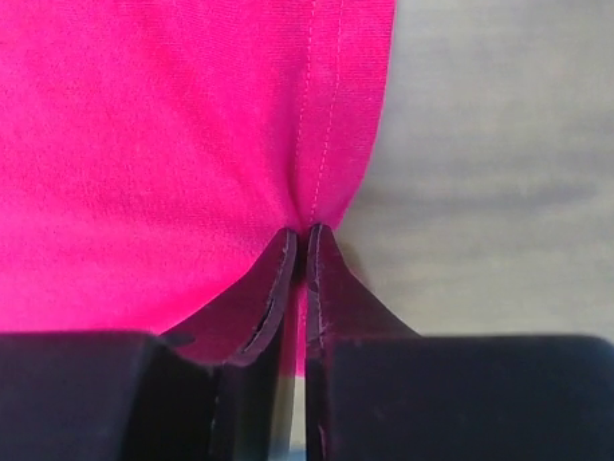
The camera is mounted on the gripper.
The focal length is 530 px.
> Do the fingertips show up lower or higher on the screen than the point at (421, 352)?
higher
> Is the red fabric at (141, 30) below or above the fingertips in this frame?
above
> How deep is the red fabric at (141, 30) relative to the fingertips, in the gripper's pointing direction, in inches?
approx. 0.8 inches
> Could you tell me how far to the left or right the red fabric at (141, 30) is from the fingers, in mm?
left 36 millimetres
